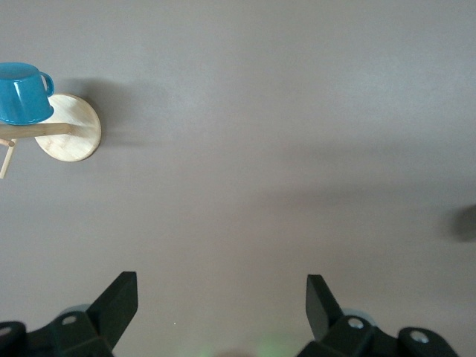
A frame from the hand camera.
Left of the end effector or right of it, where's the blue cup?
Left

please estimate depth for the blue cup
415 mm

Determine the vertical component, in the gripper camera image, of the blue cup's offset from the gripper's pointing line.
Up 150 mm

